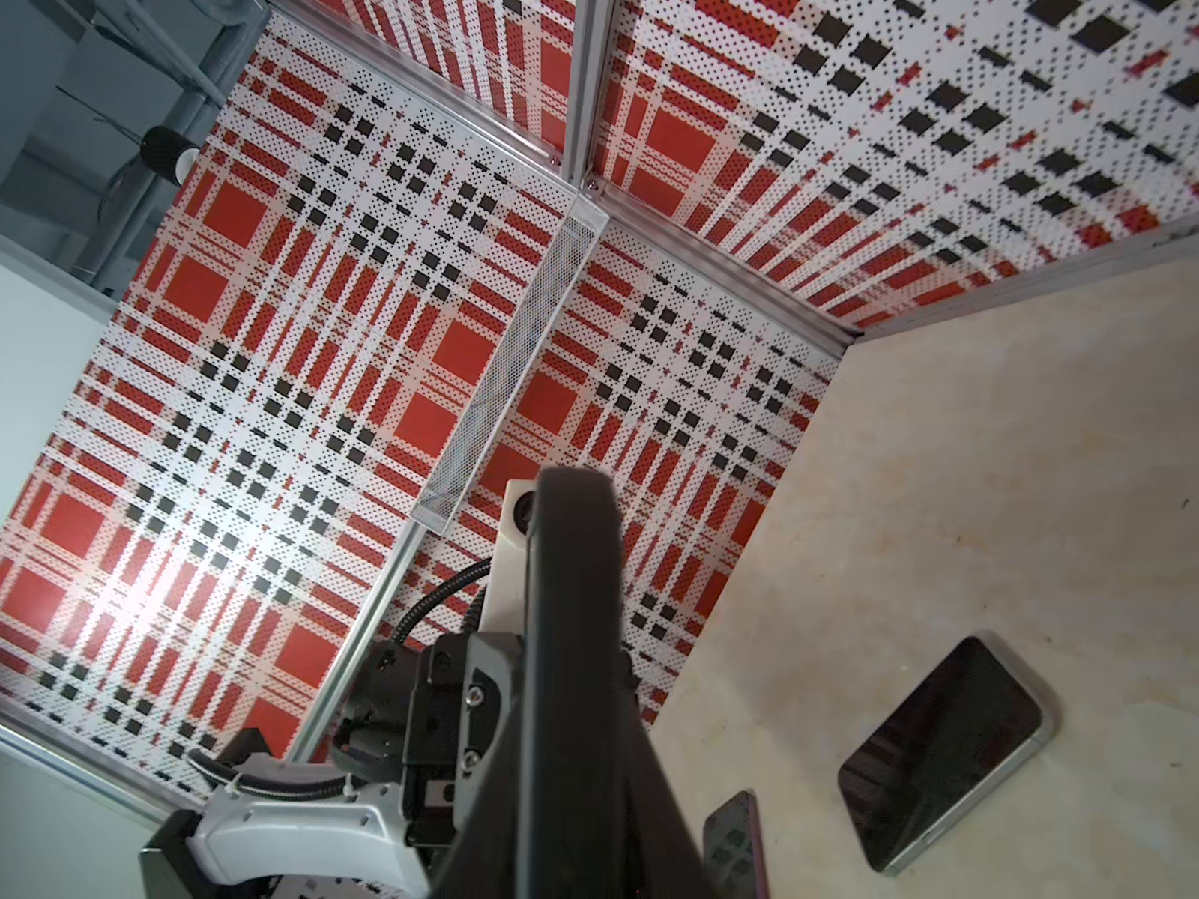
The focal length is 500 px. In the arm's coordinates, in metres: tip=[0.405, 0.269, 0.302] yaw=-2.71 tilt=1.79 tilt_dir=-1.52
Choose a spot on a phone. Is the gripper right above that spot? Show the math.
Phone: at (972, 722)
Spot straight below the gripper: below the image
Offset right in the image ≈ 0.031 m
Offset up in the image ≈ 0.205 m
Image right, in the arm's axes = (cos(yaw), sin(yaw)) = (cos(-2.71), sin(-2.71)) = (-0.908, -0.418)
Image up, in the arm's axes = (-sin(yaw), cos(yaw)) = (0.418, -0.908)
Move = offset right × image right + offset up × image up = 0.031 × (-0.908, -0.418) + 0.205 × (0.418, -0.908) = (0.058, -0.199) m
Goal = tip + move = (0.405, 0.269) + (0.058, -0.199) = (0.463, 0.070) m
Distance to move = √(0.058² + (-0.199)²) = 0.207 m
Lined up (within 0.02 m)? 0.207 ≥ 0.02, so no
